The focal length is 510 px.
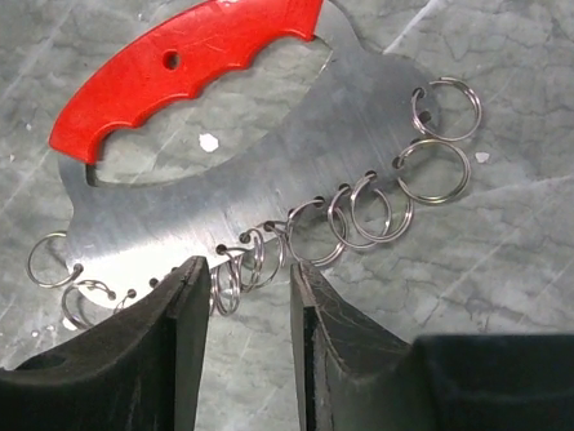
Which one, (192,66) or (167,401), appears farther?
(192,66)

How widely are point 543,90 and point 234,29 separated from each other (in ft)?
0.355

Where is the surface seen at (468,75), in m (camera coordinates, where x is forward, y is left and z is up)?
(0.174, -0.062, 0.048)

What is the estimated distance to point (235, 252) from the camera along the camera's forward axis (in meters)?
0.192

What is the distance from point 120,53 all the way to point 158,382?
0.473 ft

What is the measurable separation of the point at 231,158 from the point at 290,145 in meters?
0.023

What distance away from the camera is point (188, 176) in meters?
0.192

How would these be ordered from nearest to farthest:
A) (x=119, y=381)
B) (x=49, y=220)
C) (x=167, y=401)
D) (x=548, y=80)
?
(x=119, y=381) → (x=167, y=401) → (x=548, y=80) → (x=49, y=220)

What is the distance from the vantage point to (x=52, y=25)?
19.3cm

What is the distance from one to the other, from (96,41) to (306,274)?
0.425ft

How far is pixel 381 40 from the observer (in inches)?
6.96

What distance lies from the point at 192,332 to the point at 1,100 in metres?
0.148

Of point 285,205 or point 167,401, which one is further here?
point 285,205

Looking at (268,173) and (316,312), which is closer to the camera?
(316,312)

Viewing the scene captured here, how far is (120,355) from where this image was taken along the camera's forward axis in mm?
78

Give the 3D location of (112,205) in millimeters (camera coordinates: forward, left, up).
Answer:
(197, 68, 4)

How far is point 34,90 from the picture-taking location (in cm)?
19.7

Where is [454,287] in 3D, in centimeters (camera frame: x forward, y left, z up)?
(18.3, -6.0, -2.5)

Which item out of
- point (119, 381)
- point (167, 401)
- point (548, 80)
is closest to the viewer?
point (119, 381)

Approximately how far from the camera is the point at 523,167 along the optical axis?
0.175 m

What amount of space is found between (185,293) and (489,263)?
116mm

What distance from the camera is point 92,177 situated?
0.198 m

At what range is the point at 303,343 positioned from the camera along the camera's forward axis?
3.56 inches
